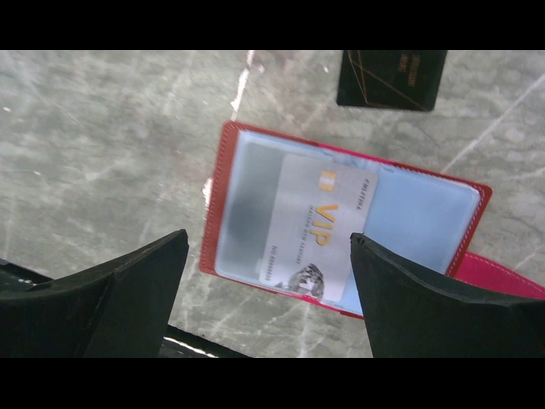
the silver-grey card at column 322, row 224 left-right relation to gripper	right
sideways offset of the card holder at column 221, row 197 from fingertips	left 3.0 centimeters
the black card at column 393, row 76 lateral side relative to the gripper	right
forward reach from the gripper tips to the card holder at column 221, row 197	3.5 centimeters
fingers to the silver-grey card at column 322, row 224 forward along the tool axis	1.7 centimeters
